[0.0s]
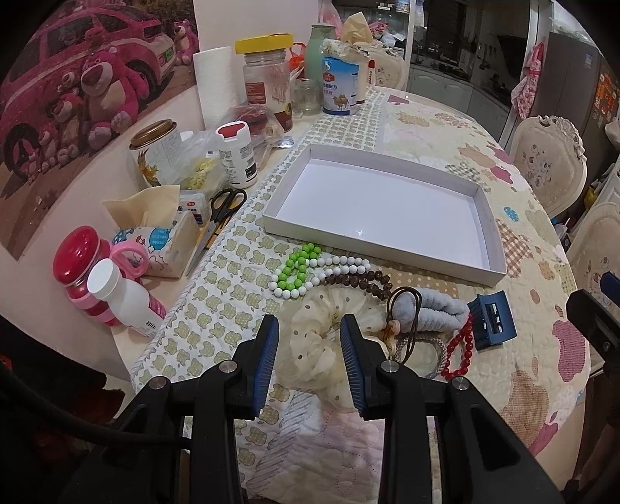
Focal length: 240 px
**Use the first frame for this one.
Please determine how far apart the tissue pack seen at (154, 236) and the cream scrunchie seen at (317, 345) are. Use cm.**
24.4

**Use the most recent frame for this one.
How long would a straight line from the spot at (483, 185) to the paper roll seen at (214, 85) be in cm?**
60.1

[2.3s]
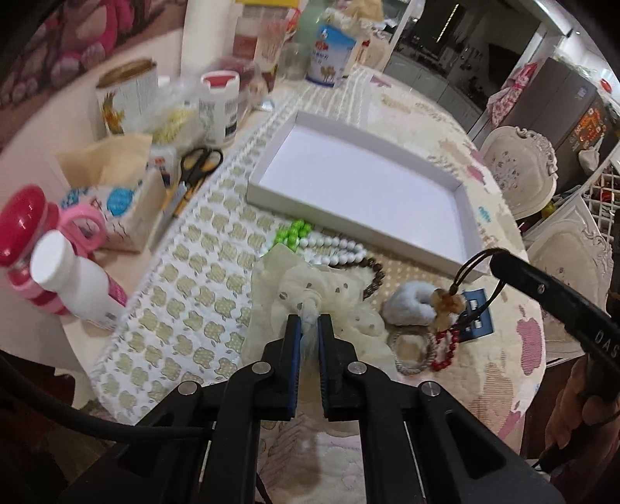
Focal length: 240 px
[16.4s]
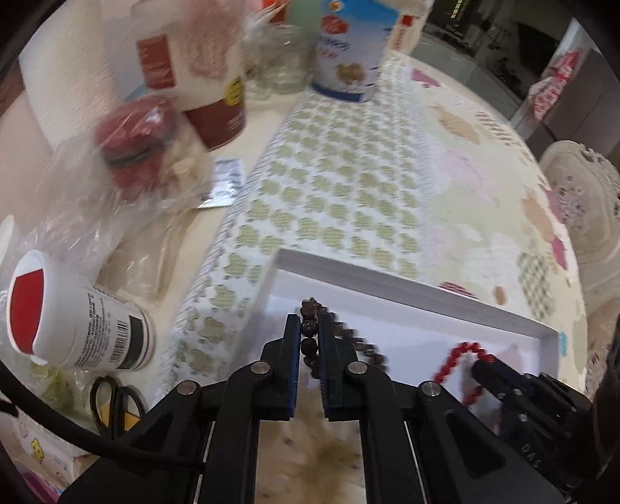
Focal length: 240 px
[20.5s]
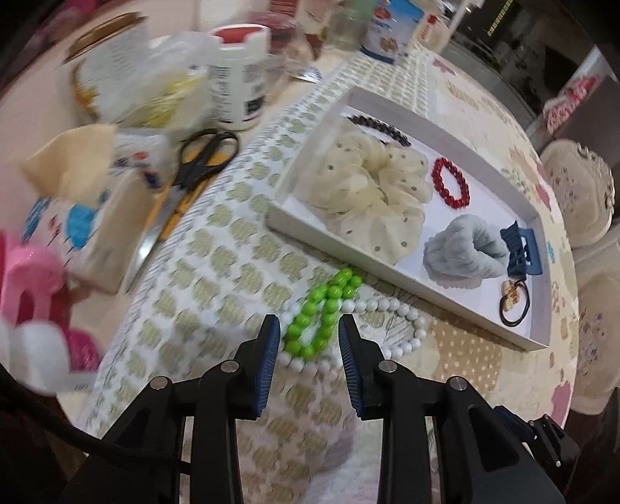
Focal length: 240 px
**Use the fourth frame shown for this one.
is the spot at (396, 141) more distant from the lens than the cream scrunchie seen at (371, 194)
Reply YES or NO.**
YES

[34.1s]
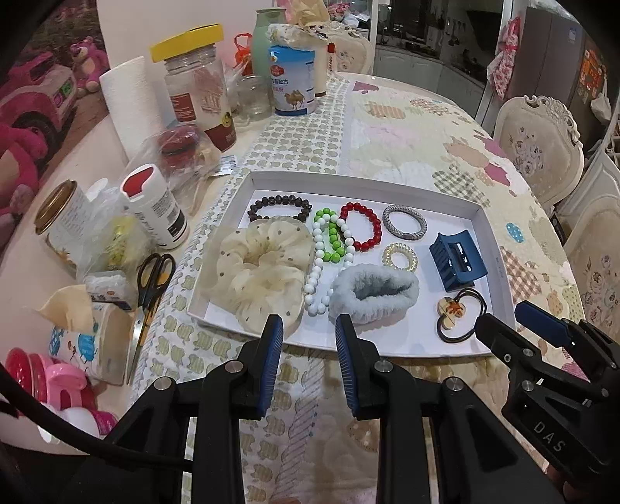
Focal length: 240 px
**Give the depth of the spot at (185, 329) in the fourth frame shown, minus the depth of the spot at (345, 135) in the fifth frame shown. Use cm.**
-27.7

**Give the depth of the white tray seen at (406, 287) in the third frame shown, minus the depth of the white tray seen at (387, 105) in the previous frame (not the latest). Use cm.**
-7.5

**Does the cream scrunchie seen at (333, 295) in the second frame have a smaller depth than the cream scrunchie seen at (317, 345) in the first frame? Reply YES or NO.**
YES

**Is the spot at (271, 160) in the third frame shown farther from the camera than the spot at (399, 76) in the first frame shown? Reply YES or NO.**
NO

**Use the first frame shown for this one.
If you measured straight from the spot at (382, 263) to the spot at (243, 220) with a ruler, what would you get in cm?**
20.0

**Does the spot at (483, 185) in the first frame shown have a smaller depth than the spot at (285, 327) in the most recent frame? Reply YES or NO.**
NO

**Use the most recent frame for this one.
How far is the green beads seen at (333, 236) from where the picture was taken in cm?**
26.8

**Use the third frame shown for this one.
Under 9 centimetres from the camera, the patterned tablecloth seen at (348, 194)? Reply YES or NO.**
NO

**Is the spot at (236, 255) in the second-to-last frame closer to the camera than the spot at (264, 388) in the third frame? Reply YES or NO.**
NO

